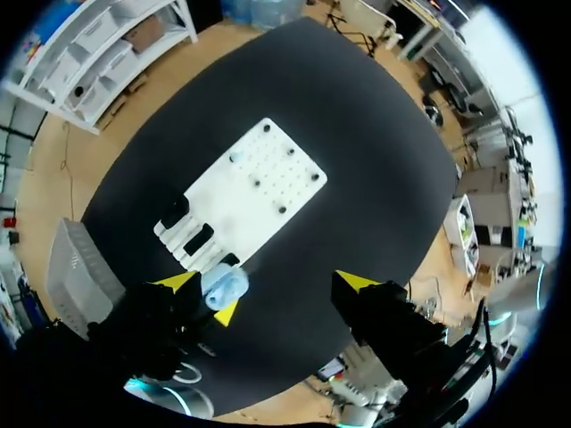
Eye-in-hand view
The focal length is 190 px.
the case located at 223,283 observed depth: 16.9 centimeters
the spot at pixel 125,254 observed depth: 29.8 centimeters
the spot at pixel 336,179 observed depth: 33.3 centimeters
the spot at pixel 352,144 observed depth: 33.9 centimeters
the spot at pixel 325,119 observed depth: 33.6 centimeters
